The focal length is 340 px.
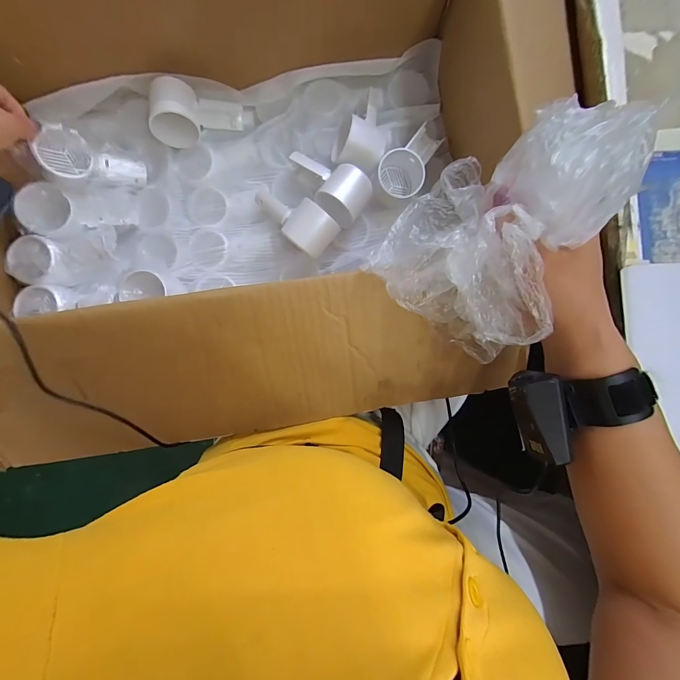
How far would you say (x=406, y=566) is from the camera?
0.174 m

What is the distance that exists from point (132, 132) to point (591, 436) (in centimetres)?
61.6

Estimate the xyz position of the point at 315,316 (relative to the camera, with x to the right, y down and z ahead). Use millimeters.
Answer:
(-22, -21, 307)

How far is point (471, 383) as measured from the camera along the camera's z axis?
0.376 meters

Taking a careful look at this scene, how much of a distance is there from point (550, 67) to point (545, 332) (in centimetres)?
34.5

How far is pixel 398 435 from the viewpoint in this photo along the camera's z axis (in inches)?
14.38

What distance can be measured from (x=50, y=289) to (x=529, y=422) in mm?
515

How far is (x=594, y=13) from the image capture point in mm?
329

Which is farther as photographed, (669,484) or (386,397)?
(386,397)

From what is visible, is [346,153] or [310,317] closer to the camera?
[310,317]

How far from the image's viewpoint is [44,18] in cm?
36.3

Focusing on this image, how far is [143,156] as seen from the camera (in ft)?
1.464

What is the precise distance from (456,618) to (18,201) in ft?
1.879

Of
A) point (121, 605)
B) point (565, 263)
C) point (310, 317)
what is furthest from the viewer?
point (310, 317)

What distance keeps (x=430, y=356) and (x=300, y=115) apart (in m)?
0.395

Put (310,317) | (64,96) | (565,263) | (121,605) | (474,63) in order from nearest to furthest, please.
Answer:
1. (121,605)
2. (565,263)
3. (310,317)
4. (474,63)
5. (64,96)

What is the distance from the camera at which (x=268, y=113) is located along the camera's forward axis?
18.64 inches

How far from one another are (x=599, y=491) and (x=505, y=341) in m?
0.136

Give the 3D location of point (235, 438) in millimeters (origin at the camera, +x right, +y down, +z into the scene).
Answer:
(-113, 107, 364)

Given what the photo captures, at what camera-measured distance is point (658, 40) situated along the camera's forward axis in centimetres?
32.4

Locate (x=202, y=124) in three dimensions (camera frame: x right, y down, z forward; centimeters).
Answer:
(-18.4, -29.0, 45.1)

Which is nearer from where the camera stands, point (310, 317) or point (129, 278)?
point (310, 317)

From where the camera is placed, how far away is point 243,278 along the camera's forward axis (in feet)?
1.511
